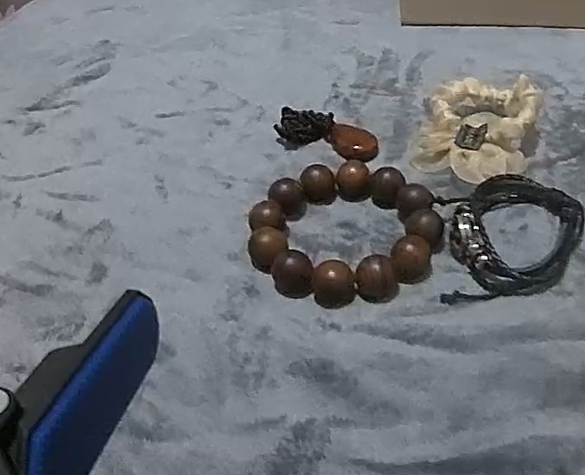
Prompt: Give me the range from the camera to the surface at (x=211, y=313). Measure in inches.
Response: 9.5

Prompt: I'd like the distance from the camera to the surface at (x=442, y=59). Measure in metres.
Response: 0.381

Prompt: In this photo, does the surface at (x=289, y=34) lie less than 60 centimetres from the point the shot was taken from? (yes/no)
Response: Yes

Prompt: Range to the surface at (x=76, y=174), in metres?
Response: 0.332

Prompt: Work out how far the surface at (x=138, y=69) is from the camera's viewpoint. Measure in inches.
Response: 16.9

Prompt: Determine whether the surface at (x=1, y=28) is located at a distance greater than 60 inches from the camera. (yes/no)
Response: No

